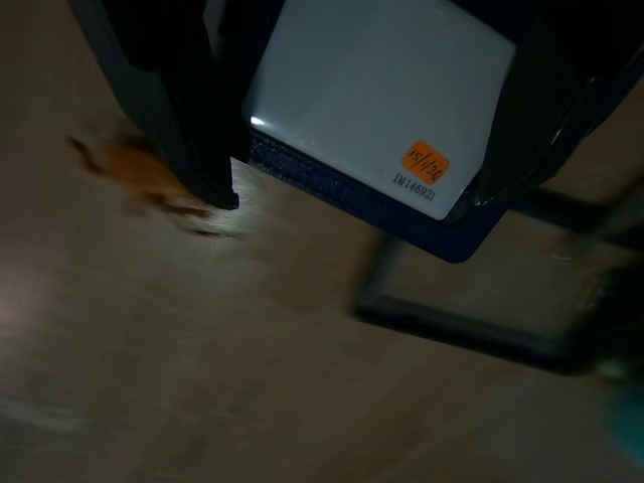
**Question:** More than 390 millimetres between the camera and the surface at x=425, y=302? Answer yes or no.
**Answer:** No

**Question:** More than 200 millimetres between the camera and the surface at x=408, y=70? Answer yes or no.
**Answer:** No

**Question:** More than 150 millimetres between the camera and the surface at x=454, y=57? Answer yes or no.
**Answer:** No

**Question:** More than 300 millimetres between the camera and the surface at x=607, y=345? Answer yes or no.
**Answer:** No

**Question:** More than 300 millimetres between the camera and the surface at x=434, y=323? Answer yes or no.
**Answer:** No

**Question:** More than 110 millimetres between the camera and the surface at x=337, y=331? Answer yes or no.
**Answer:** Yes

